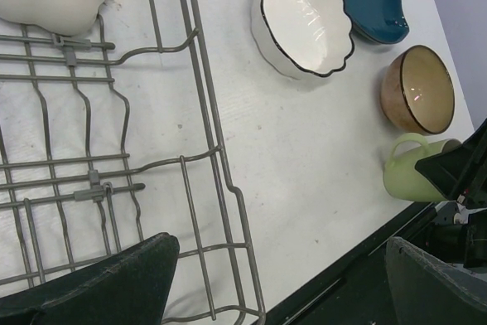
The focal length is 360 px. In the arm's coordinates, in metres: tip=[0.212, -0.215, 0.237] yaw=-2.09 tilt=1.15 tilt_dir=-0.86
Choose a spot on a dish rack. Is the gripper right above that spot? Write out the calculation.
Dish rack: pixel (36, 206)
Going straight down, the gripper lands at: (141, 250)
Offset right in the picture ≈ -0.083 m
Offset up in the picture ≈ 0.033 m
Picture right, in the arm's axes = (cos(yaw), sin(yaw)) = (cos(-2.09), sin(-2.09)) = (-0.496, -0.868)
Picture up, in the arm's axes = (-sin(yaw), cos(yaw)) = (0.868, -0.496)
Move = offset right * picture right + offset up * picture up = -0.083 * (-0.496, -0.868) + 0.033 * (0.868, -0.496) = (0.070, 0.056) m
Goal = tip + move = (0.212, -0.215) + (0.070, 0.056) = (0.282, -0.159) m
Distance to move = sqrt(0.070^2 + 0.056^2) = 0.090 m
Lined up (within 0.02 m)? 0.090 >= 0.02, so no
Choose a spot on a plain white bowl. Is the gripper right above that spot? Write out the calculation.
Plain white bowl: pixel (302, 28)
Going straight down, the gripper lands at: (141, 250)
Offset right in the picture ≈ 0.175 m
Offset up in the picture ≈ 0.285 m
Picture right, in the arm's axes = (cos(yaw), sin(yaw)) = (cos(-2.09), sin(-2.09)) = (-0.496, -0.868)
Picture up, in the arm's axes = (-sin(yaw), cos(yaw)) = (0.868, -0.496)
Move = offset right * picture right + offset up * picture up = 0.175 * (-0.496, -0.868) + 0.285 * (0.868, -0.496) = (0.161, -0.293) m
Goal = tip + move = (0.212, -0.215) + (0.161, -0.293) = (0.373, -0.508) m
Distance to move = sqrt(0.161^2 + (-0.293)^2) = 0.334 m
Lined up (within 0.02 m)? 0.334 >= 0.02, so no
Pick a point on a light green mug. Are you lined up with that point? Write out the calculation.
Light green mug: pixel (407, 186)
Going straight down, the gripper lands at: (141, 250)
Offset right in the picture ≈ 0.335 m
Offset up in the picture ≈ 0.093 m
Picture right, in the arm's axes = (cos(yaw), sin(yaw)) = (cos(-2.09), sin(-2.09)) = (-0.496, -0.868)
Picture up, in the arm's axes = (-sin(yaw), cos(yaw)) = (0.868, -0.496)
Move = offset right * picture right + offset up * picture up = 0.335 * (-0.496, -0.868) + 0.093 * (0.868, -0.496) = (-0.085, -0.337) m
Goal = tip + move = (0.212, -0.215) + (-0.085, -0.337) = (0.127, -0.552) m
Distance to move = sqrt((-0.085)^2 + (-0.337)^2) = 0.348 m
Lined up (within 0.02 m)? 0.348 >= 0.02, so no
